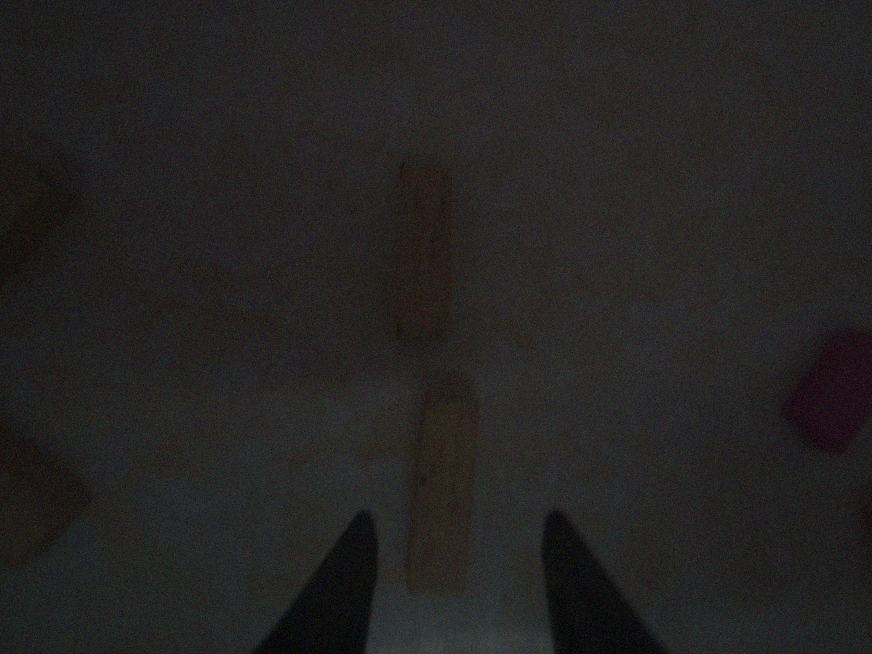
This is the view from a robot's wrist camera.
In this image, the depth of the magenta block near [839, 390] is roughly 19 centimeters.
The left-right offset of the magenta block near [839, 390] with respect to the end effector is 20 centimeters to the right.
